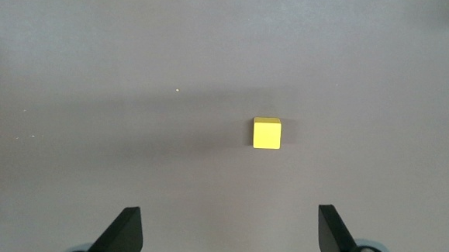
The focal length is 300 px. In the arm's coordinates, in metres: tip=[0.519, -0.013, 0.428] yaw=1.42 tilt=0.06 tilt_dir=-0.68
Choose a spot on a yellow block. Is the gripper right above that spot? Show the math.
Yellow block: at (266, 127)
Where the gripper would land: (248, 96)
Offset right in the image ~ 0.033 m
Offset up in the image ~ -0.051 m
Image right, in the arm's axes = (cos(yaw), sin(yaw)) = (cos(1.42), sin(1.42)) = (0.150, 0.989)
Image up, in the arm's axes = (-sin(yaw), cos(yaw)) = (-0.989, 0.150)
Move = offset right * image right + offset up * image up = 0.033 * (0.150, 0.989) + (-0.051) * (-0.989, 0.150) = (0.055, 0.025) m
Target = tip + move = (0.519, -0.013) + (0.055, 0.025) = (0.574, 0.012) m
Distance to move = sqrt(0.055**2 + 0.025**2) = 0.060 m
Lined up (within 0.02 m)? 0.060 >= 0.02, so no
